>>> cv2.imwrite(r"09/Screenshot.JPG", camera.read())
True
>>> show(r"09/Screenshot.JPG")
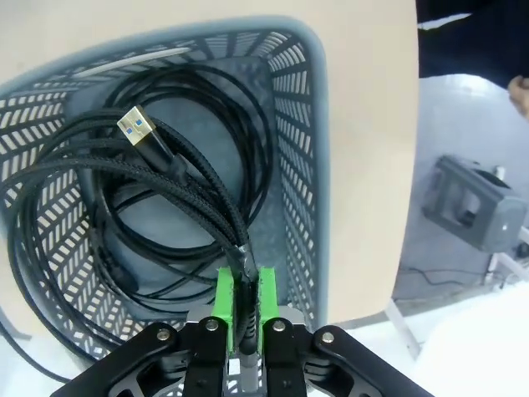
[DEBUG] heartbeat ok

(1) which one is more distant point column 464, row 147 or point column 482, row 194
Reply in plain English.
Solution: The more distant is point column 464, row 147.
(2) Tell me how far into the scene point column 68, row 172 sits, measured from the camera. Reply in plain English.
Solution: 9.8 in, roughly.
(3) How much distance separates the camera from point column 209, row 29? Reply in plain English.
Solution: Approximately 5.1 in.
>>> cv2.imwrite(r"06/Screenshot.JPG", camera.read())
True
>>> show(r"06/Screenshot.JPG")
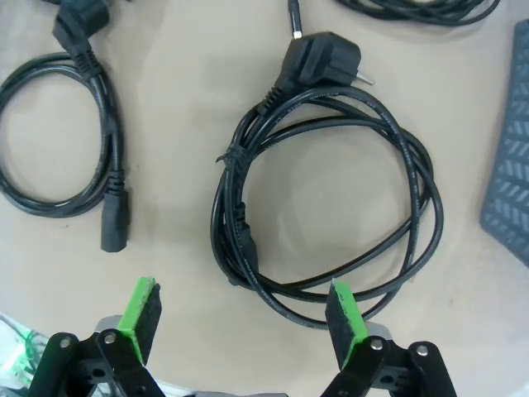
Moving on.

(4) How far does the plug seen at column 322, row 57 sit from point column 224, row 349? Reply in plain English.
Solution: Close to 9.6 in.
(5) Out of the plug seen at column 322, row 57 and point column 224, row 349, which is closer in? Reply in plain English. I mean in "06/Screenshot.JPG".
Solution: The plug seen at column 322, row 57 is closer to the camera.
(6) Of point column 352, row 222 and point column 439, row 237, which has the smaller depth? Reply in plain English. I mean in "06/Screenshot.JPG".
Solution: The closer one is point column 439, row 237.
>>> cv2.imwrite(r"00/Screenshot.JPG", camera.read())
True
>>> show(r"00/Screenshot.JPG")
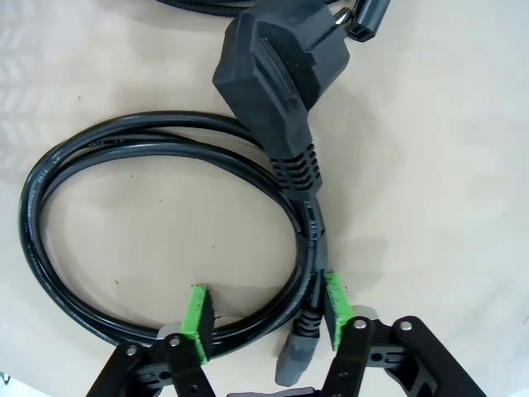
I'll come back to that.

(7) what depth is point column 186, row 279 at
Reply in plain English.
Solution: Around 5.8 in.
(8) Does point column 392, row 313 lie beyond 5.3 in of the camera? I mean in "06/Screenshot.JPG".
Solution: Yes
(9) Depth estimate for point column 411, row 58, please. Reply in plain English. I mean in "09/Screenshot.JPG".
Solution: Depth: 10.2 in.
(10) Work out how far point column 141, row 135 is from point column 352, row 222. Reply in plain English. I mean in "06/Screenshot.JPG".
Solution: Estimated: 6.4 in.
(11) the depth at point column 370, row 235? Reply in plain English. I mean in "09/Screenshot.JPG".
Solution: About 13.2 in.
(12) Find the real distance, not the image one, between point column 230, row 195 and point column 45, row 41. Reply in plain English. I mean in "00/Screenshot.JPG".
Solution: It comes to 4.6 in.
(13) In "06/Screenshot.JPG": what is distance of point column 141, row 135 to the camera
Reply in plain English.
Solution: That's 7.8 in.
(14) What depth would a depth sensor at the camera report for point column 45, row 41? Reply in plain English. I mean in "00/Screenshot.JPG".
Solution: Maybe 3.8 in.
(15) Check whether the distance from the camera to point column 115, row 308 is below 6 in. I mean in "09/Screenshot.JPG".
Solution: No
